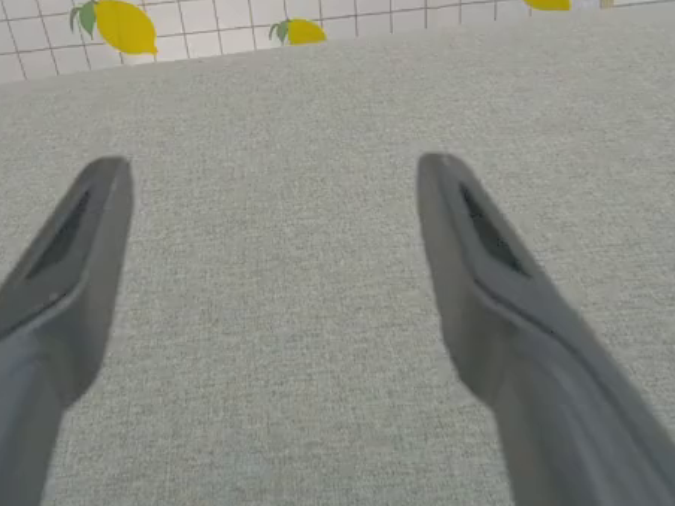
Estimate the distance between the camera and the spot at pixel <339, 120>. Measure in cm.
40.3 cm.
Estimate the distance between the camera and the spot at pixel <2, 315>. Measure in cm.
7.7 cm.
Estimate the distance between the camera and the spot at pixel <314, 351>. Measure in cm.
28.0 cm.
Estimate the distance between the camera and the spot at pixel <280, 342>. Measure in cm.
28.4 cm.
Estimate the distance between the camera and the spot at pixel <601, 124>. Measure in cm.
38.0 cm.
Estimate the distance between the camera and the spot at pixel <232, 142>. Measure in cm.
39.3 cm.
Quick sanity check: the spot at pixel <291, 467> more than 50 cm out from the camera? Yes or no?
No.
